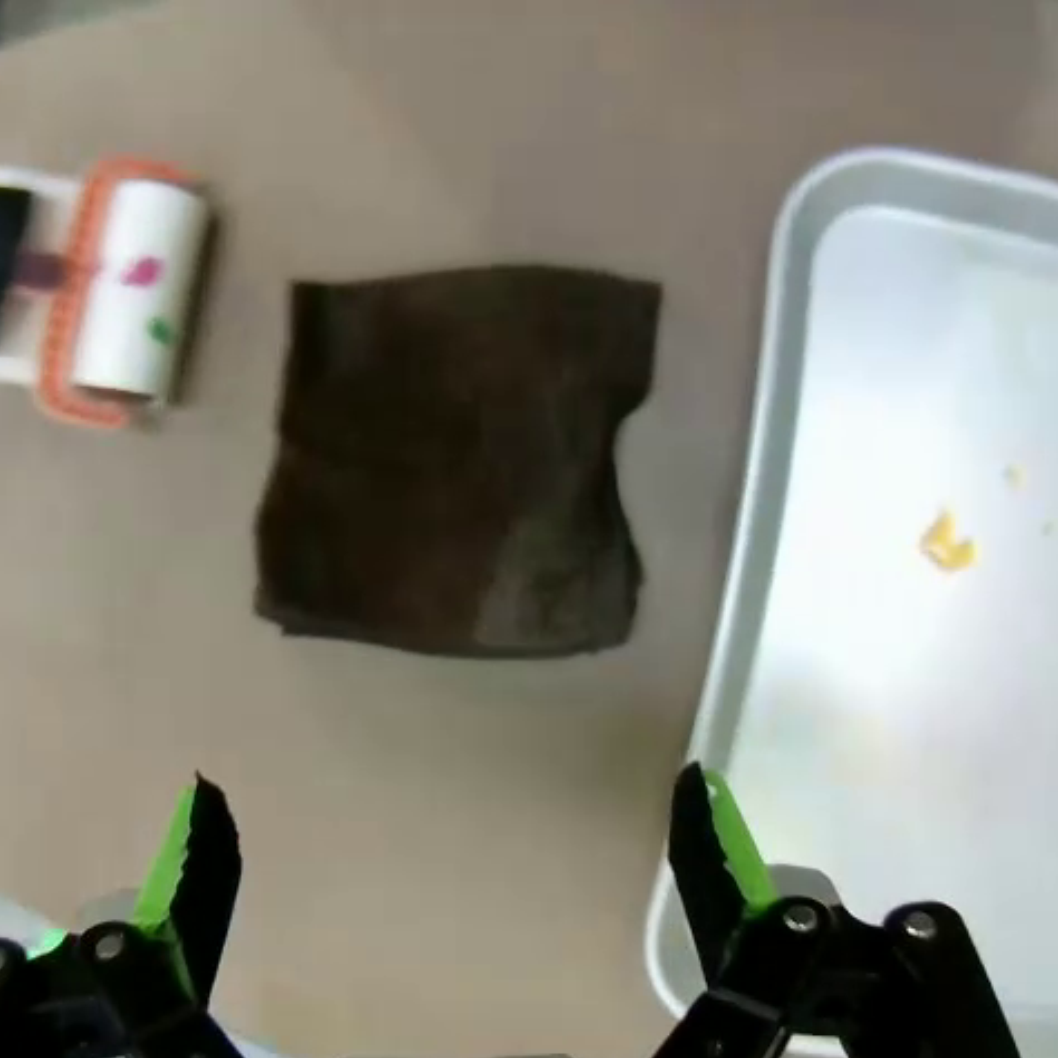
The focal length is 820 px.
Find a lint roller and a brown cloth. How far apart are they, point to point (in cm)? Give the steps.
Lint roller: at (139, 224), depth ≈ 35.3 cm
Brown cloth: at (443, 518), depth ≈ 33.2 cm
Difference across the image ≈ 20.2 cm
Depth difference = 35.3 - 33.2 = 2.1 cm
Total distance = √(difference across the image² + depth difference²) = √(20.2² + 2.1²) = 20.3 cm
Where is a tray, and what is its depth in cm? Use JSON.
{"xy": [918, 726], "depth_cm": 27.2}
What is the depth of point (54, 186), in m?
0.359
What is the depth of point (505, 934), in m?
0.337
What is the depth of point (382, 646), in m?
0.356
